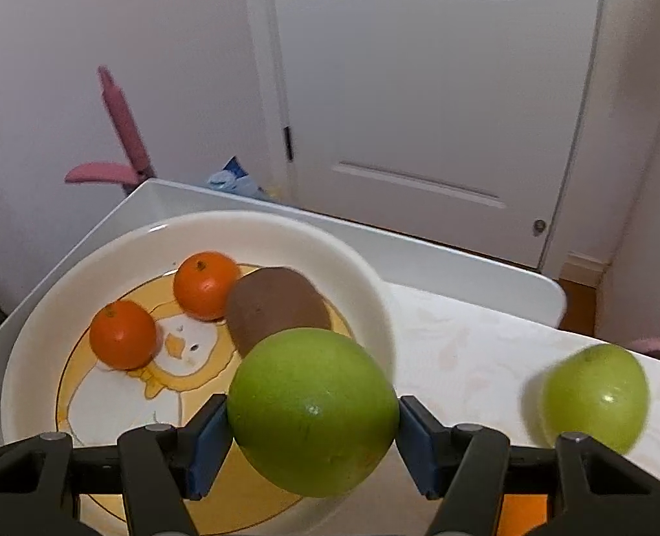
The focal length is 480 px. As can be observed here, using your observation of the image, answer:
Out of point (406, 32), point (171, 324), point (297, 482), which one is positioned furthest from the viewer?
point (406, 32)

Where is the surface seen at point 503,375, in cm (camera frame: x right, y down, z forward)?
(8.4, 5.1, 21.9)

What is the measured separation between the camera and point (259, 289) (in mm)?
218

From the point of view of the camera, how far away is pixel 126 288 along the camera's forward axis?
251 mm

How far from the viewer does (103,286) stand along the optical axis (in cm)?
24.5

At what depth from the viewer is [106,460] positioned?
83 mm

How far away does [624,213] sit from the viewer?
94.5cm

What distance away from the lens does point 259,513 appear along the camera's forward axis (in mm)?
173

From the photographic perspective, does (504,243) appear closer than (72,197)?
No

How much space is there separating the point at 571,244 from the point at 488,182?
260mm

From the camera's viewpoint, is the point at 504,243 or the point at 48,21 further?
the point at 504,243

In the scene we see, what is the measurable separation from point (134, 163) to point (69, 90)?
0.373 meters

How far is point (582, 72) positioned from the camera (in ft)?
2.618

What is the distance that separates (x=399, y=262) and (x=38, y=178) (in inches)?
25.64

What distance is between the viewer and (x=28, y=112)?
1.967 ft

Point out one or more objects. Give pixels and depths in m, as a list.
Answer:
- mandarins (123, 335): 0.212 m
- green apple (314, 410): 0.112 m

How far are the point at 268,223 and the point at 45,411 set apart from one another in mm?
155

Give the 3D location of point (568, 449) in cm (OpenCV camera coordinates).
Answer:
(4.7, 3.5, 8.1)
